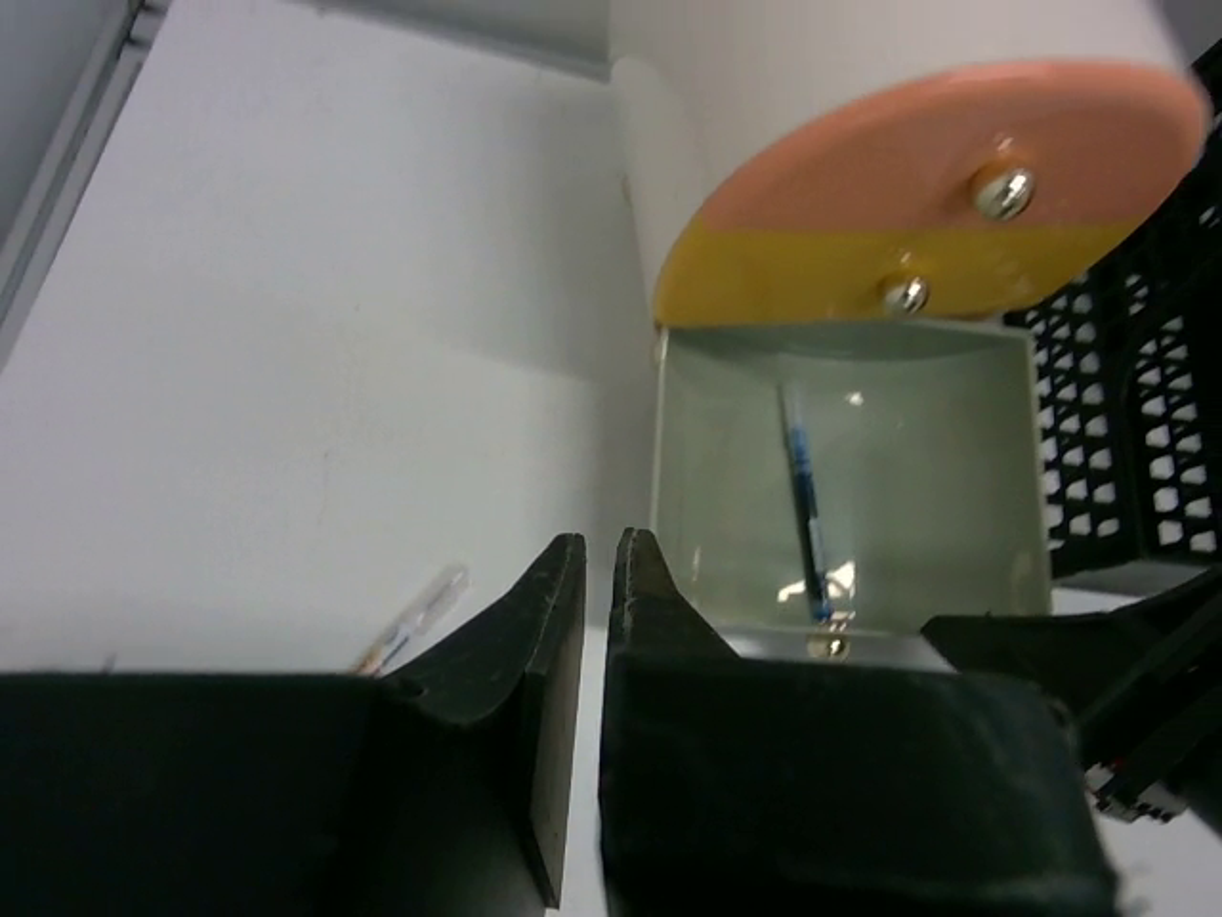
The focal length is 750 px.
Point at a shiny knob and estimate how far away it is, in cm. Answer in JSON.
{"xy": [1003, 191], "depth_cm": 28.0}
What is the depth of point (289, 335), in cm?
43.3
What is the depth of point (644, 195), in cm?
35.3
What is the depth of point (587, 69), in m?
0.529
